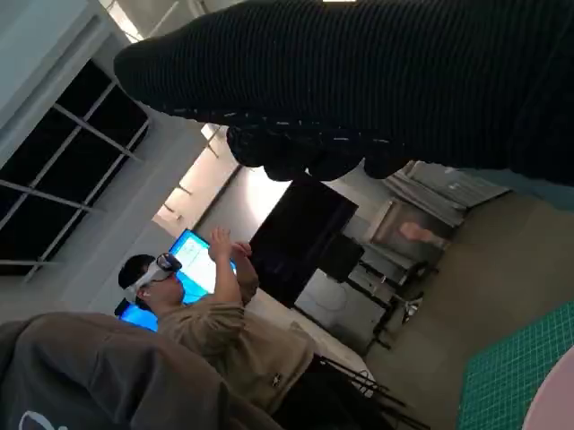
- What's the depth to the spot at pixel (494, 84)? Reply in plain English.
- Maybe 2.0 inches.
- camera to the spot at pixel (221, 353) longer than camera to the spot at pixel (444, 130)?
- yes
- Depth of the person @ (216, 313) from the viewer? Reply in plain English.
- 40.2 inches, roughly.
